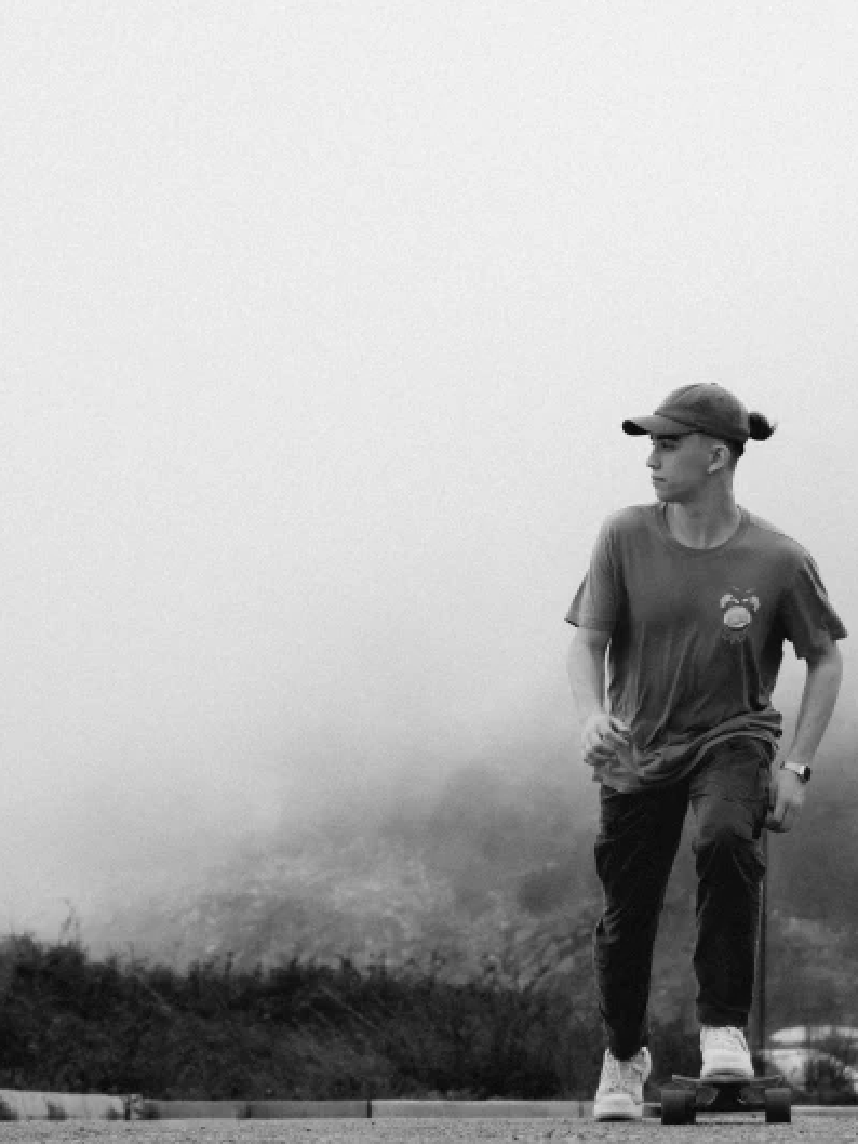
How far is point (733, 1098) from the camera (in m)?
7.312
